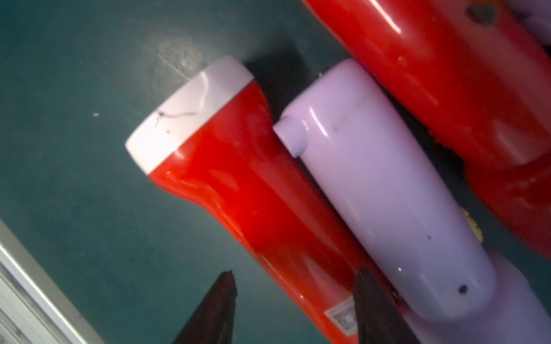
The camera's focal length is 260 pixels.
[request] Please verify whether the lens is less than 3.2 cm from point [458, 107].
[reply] no
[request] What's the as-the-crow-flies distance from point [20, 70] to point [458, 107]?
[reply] Somewhere around 19.2 cm.
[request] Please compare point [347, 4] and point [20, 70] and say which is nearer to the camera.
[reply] Point [347, 4] is closest.
